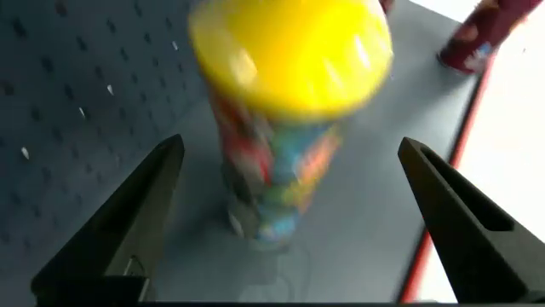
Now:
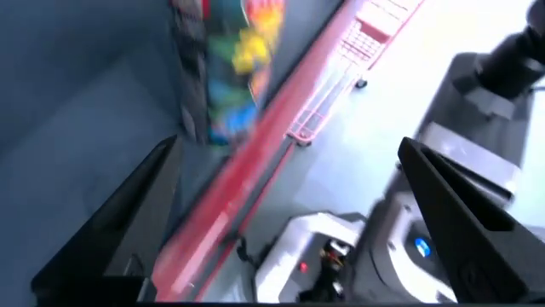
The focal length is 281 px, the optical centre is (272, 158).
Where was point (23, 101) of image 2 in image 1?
[171, 294]
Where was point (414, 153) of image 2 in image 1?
on the gripper
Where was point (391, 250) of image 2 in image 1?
out of view
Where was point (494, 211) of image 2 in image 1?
on the gripper
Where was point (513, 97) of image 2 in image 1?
out of view
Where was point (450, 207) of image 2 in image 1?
on the gripper
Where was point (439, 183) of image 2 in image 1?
on the gripper
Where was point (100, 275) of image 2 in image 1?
on the gripper
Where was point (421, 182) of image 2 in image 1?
on the gripper
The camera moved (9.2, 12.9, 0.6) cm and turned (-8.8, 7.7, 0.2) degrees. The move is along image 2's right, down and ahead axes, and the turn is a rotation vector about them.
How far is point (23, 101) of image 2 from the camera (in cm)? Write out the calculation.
In image 1: (171, 294)
Lens distortion: small
With the camera's turn undone = (171, 294) rotated by (8.8, -7.7, -0.2) degrees = (134, 251)
Shift in y = 251 - 101 = 150 px
Pixels from centre = 251 - 158 = 93 px
Depth = (focal length * move down - pixels from centre * move ahead) / shift = (281 * 12.9 - 93 * 0.6) / 150 = (3624.9 - 55.8) / 150 = 3569.1 / 150 = 23.8 cm
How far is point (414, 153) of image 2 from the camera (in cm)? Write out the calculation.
In image 1: it moves with the camera, so can't triangulate
Estimated depth ~ 11.4 cm
